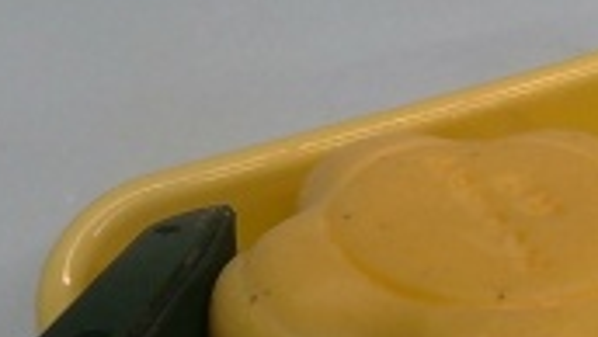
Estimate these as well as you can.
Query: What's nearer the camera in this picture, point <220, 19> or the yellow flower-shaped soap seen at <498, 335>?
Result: yellow flower-shaped soap seen at <498, 335>
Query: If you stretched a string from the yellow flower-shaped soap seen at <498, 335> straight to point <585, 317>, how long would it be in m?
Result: 0.008
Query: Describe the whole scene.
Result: A yellow, rounded object with a lobed outline and a raised round top sits inside a glossy yellow tray or dish with a curved corner. A dark green or black pointed piece, possibly a gripper finger, reaches in from the lower left beside it. The background is a plain grey surface, and the picture is slightly blurry.
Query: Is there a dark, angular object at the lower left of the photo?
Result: Yes
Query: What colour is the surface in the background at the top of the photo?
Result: Plain grey
